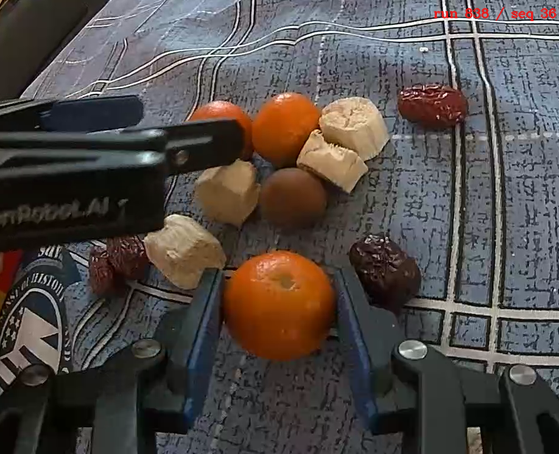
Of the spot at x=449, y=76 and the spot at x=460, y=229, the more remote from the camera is the spot at x=449, y=76.
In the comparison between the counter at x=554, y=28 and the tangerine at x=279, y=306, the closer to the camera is the tangerine.
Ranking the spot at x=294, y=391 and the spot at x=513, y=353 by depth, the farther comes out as the spot at x=294, y=391.
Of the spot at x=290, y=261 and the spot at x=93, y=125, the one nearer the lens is the spot at x=290, y=261.
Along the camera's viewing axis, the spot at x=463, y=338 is 10.3 cm out.
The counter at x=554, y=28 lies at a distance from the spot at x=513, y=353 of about 16.2 cm.
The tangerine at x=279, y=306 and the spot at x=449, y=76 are 12.4 cm apart.
